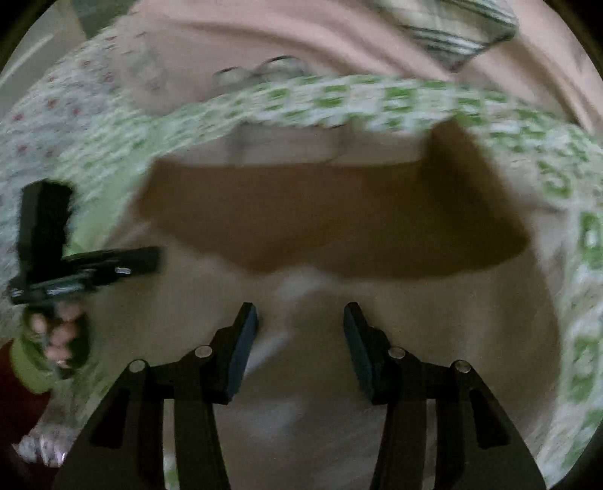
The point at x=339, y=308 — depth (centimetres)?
12.9 centimetres.
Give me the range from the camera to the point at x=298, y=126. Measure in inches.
9.4 inches.
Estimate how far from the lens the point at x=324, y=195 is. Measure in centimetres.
17.0 centimetres.
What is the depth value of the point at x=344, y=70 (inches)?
9.4 inches.
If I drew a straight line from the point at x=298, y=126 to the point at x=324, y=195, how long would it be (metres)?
0.122 metres.
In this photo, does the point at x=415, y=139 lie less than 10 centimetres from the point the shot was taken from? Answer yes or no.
No.
